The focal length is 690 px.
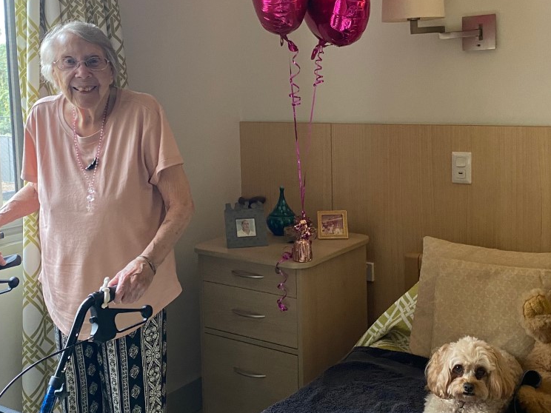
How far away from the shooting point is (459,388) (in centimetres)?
181

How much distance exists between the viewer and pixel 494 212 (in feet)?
8.30

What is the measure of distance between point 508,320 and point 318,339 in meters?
0.71

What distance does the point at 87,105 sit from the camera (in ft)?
6.13

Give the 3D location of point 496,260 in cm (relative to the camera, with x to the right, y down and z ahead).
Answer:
(73, 18, 229)

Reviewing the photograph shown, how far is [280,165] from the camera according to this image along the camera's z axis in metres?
3.08

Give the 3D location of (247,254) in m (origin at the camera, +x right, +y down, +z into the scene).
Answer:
(-0.10, 0.17, 2.54)

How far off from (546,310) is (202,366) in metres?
1.36

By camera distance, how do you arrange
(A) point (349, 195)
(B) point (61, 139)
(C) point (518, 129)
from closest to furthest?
(B) point (61, 139), (C) point (518, 129), (A) point (349, 195)

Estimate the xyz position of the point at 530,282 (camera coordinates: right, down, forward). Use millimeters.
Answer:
(787, 232, 2147)

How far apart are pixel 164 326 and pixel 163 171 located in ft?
1.57

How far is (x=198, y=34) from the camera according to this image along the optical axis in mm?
2969

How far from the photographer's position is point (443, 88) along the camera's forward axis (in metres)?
2.60

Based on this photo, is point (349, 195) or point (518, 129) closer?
point (518, 129)

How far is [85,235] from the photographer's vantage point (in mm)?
1894

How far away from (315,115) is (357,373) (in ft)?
3.85

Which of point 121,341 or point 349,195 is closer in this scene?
point 121,341

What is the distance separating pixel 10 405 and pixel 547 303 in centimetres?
179

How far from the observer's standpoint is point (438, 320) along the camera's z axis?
2.25 m

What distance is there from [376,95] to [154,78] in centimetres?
91

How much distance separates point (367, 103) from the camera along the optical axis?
280 centimetres

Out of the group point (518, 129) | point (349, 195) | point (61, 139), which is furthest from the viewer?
point (349, 195)
